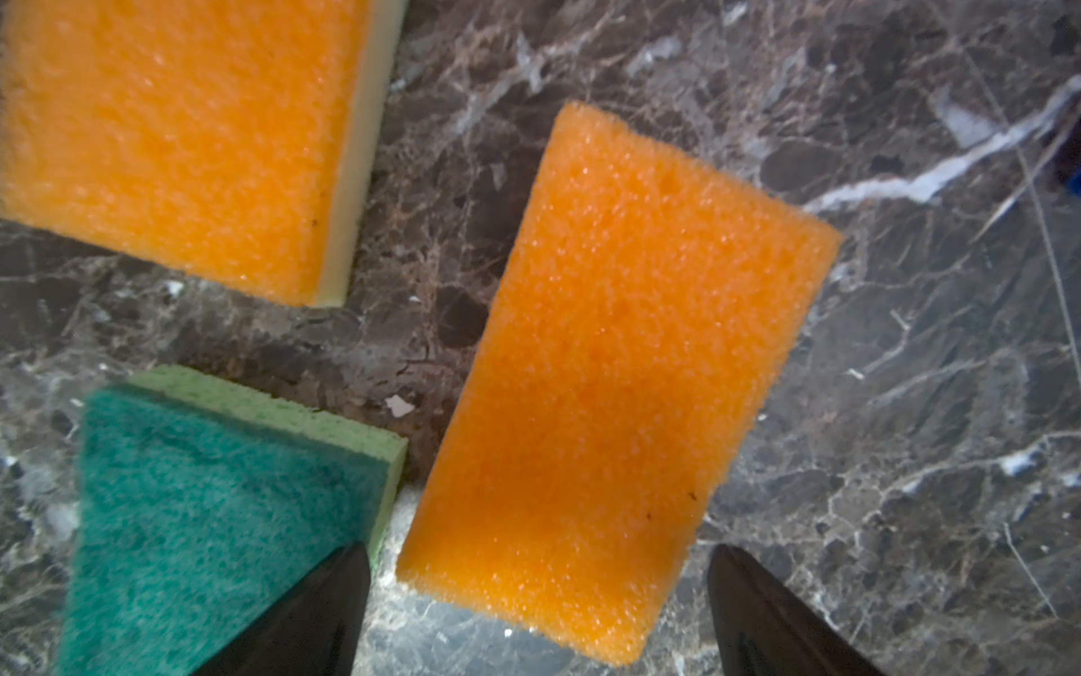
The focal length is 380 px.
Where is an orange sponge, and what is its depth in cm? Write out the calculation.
Location: (620, 381)
Edges: (480, 340), (742, 438)
Apparent size = √((742 − 480)² + (438 − 340)²) = 280 px
Physical size ≈ 6.4 cm
Depth = focal length × physical size / apparent size = 380 × 6.4 / 280 = 8.7 cm
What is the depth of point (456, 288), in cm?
10.5
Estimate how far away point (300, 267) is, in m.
0.09
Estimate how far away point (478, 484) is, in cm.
8.9
